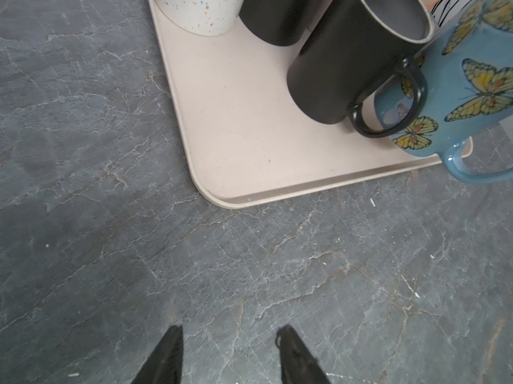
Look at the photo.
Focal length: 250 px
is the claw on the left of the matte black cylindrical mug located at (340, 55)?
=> Yes
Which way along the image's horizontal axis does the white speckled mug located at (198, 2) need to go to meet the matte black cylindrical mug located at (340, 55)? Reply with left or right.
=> Right
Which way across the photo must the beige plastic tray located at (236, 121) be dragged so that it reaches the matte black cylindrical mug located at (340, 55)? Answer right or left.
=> Right
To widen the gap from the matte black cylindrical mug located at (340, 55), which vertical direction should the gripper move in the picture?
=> Down
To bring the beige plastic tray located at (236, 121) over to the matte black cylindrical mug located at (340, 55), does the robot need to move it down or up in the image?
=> Up
